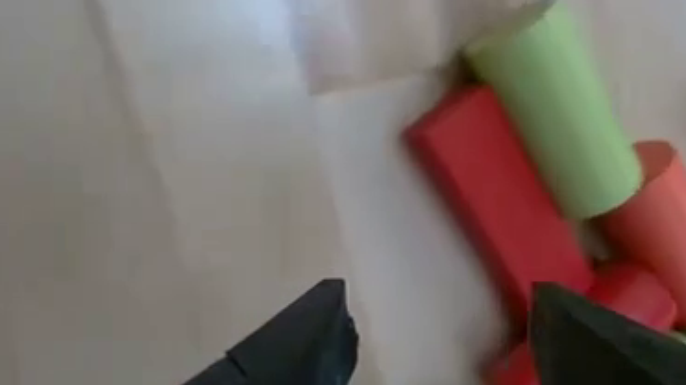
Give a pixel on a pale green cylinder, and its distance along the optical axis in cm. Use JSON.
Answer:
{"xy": [559, 106], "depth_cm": 16.1}

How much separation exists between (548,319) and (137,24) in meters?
0.116

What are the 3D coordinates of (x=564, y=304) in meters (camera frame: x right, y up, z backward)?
(0.034, -0.017, -0.089)

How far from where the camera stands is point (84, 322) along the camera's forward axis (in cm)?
15.3

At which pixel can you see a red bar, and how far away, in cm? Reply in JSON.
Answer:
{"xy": [492, 204], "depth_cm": 17.1}

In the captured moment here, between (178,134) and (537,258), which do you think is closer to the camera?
(178,134)

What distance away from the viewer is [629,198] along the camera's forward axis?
0.579ft

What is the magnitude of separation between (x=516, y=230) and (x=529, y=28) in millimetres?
58

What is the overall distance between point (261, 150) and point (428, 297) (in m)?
0.069

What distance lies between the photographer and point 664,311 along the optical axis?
0.598 feet

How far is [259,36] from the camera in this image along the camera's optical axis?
0.519 feet

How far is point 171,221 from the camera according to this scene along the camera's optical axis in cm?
15.7

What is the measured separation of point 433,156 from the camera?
0.167m

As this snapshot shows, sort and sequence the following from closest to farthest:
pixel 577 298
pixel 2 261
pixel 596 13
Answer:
pixel 577 298 < pixel 2 261 < pixel 596 13

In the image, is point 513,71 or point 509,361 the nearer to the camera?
point 513,71

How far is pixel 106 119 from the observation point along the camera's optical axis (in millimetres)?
149

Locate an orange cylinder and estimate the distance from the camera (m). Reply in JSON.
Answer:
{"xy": [668, 230], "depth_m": 0.179}

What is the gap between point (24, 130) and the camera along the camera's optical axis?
14.4 cm

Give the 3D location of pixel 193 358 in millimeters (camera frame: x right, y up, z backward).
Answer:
(-40, -44, -163)

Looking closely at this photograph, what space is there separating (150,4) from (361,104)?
59 mm
